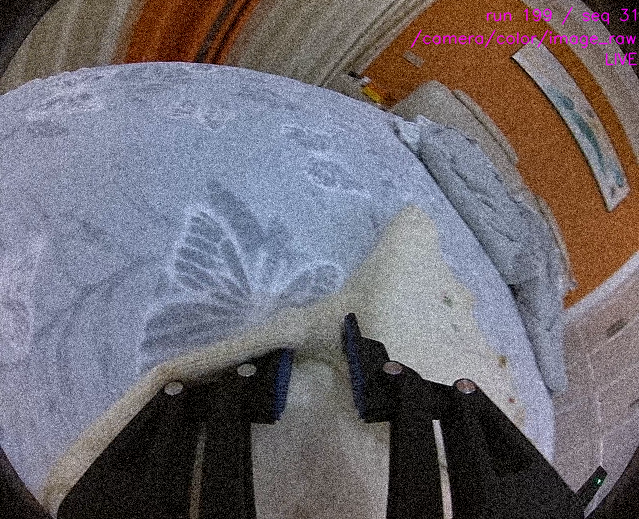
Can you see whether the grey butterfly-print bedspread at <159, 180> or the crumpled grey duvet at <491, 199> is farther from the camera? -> the crumpled grey duvet
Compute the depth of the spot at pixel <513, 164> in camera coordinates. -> 115 centimetres
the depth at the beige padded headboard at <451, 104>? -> 113 centimetres
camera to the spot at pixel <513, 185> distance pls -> 114 centimetres
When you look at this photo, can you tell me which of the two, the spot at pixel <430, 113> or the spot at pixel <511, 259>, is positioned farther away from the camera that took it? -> the spot at pixel <430, 113>
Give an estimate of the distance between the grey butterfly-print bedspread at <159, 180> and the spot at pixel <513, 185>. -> 173 centimetres
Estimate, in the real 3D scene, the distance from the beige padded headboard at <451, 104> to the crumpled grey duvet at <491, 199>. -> 82 centimetres
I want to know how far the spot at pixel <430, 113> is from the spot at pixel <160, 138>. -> 154 centimetres
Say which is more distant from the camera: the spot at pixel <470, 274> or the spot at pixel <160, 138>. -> the spot at pixel <470, 274>
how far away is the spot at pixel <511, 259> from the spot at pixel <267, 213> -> 89 centimetres
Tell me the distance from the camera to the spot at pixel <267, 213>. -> 16 centimetres
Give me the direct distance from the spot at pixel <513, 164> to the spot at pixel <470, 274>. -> 139 centimetres
